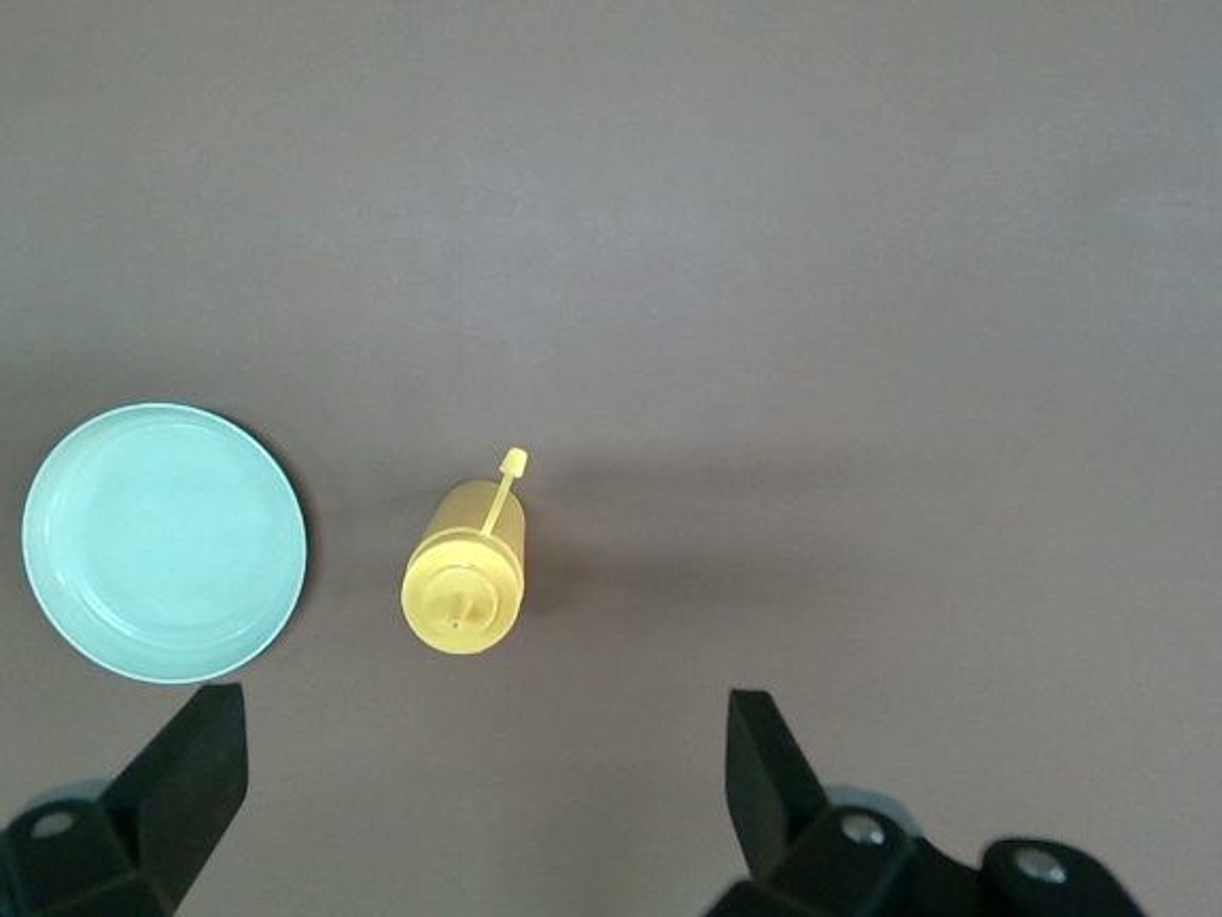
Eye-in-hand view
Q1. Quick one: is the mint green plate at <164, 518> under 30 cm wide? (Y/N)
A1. Y

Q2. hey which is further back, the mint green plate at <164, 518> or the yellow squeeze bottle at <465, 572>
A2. the mint green plate

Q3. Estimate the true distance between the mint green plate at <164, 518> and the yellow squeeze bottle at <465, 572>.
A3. 284 mm

